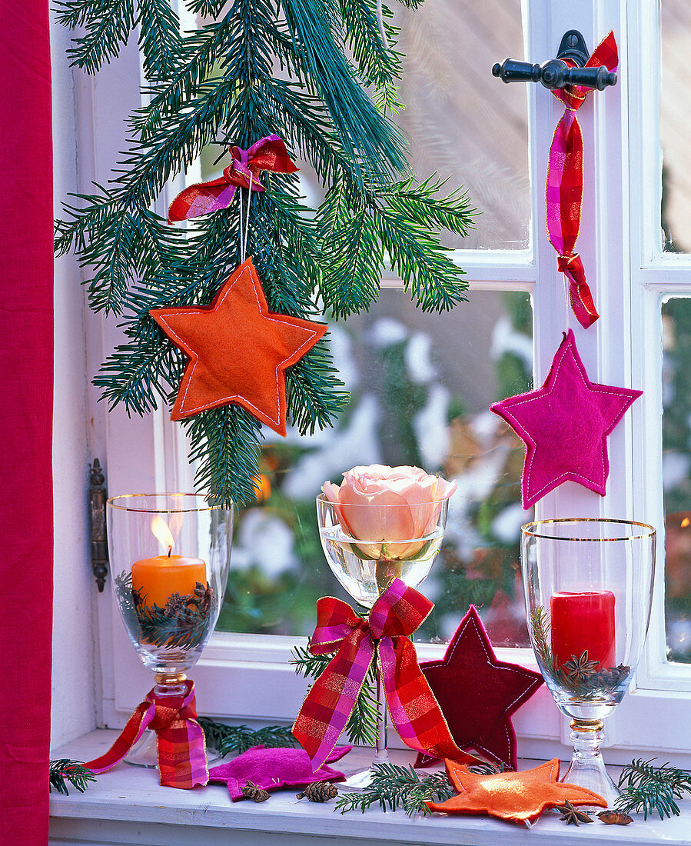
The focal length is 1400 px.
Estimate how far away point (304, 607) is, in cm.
103.3
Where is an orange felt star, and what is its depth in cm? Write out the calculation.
Pixel: (237, 350)
Edges: (214, 298), (278, 433)
Size in pixels = sqrt((278 - 214)**2 + (433 - 298)**2) = 149 px
Real size ~ 9.8 cm
Depth = focal length * real size / size in pixels = 1400 * 9.8 / 149 = 92.1 cm
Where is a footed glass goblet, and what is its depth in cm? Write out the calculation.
Pixel: (380, 570)
Edges: (362, 788), (382, 507)
Size in pixels = sqrt((382 - 362)**2 + (788 - 507)**2) = 282 px
Real size ~ 18.6 cm
Depth = focal length * real size / size in pixels = 1400 * 18.6 / 282 = 92.3 cm
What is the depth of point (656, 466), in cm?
96.7
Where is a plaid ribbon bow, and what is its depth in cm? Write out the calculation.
Pixel: (573, 184)
Edges: (580, 324), (611, 32)
Size in pixels = sqrt((611 - 580)**2 + (324 - 32)**2) = 294 px
Real size ~ 19.3 cm
Depth = focal length * real size / size in pixels = 1400 * 19.3 / 294 = 91.9 cm
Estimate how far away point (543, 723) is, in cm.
96.4
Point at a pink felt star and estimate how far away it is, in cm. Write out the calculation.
Pixel: (566, 425)
Edges: (529, 507), (573, 332)
Size in pixels = sqrt((573 - 529)**2 + (507 - 332)**2) = 180 px
Real size ~ 12.0 cm
Depth = focal length * real size / size in pixels = 1400 * 12.0 / 180 = 93.3 cm
